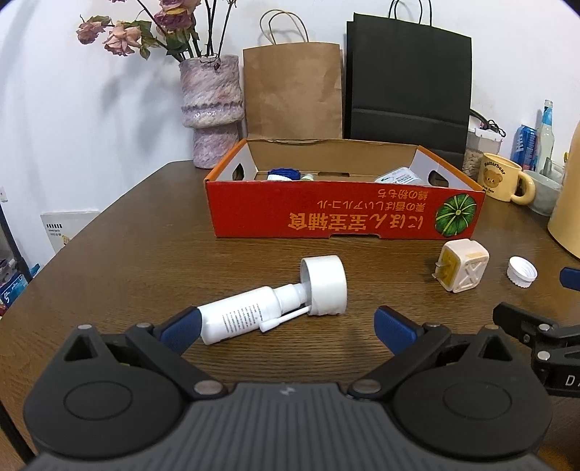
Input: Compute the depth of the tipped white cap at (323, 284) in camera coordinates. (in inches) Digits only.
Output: 7.3
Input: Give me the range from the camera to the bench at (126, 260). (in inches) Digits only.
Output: 10.9
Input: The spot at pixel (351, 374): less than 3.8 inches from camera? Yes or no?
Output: no
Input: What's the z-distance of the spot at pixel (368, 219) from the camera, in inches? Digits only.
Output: 11.4
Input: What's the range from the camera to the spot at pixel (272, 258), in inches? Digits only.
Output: 10.9
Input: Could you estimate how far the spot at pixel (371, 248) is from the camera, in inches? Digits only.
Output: 11.4
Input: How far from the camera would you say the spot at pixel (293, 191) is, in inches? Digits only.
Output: 10.7
